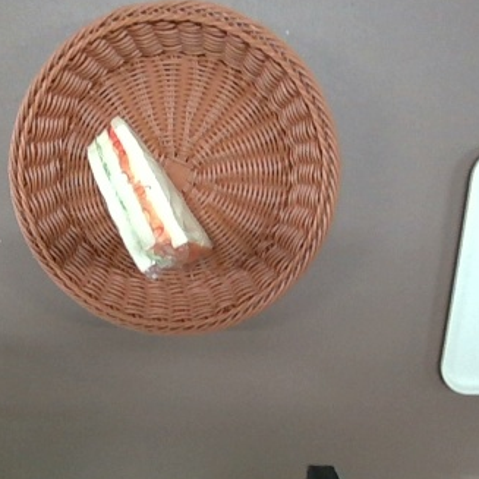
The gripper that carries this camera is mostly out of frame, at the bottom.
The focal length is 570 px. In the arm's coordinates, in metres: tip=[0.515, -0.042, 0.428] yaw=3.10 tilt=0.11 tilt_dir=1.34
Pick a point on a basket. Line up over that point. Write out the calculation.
Basket: at (226, 104)
Where the gripper would land: (175, 254)
Offset right in the image ≈ 0.045 m
Offset up in the image ≈ 0.116 m
Image right, in the arm's axes = (cos(yaw), sin(yaw)) = (cos(3.10), sin(3.10)) = (-0.999, 0.042)
Image up, in the arm's axes = (-sin(yaw), cos(yaw)) = (-0.042, -0.999)
Move = offset right * image right + offset up * image up = 0.045 * (-0.999, 0.042) + 0.116 * (-0.042, -0.999) = (-0.050, -0.114) m
Target = tip + move = (0.515, -0.042) + (-0.050, -0.114) = (0.465, -0.156) m
Length of the move = sqrt((-0.050)^2 + (-0.114)^2) = 0.124 m
Lined up before the move (within 0.02 m)? 0.124 >= 0.02, so no
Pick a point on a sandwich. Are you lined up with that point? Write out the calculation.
Sandwich: at (160, 232)
Where the gripper would land: (175, 254)
Offset right in the image ≈ -0.013 m
Offset up in the image ≈ 0.016 m
Image right, in the arm's axes = (cos(yaw), sin(yaw)) = (cos(3.10), sin(3.10)) = (-0.999, 0.042)
Image up, in the arm's axes = (-sin(yaw), cos(yaw)) = (-0.042, -0.999)
Move = offset right * image right + offset up * image up = -0.013 * (-0.999, 0.042) + 0.016 * (-0.042, -0.999) = (0.012, -0.017) m
Target = tip + move = (0.515, -0.042) + (0.012, -0.017) = (0.527, -0.059) m
Length of the move = sqrt(0.012^2 + (-0.017)^2) = 0.021 m
Lined up (within 0.02 m)? 0.021 >= 0.02, so no
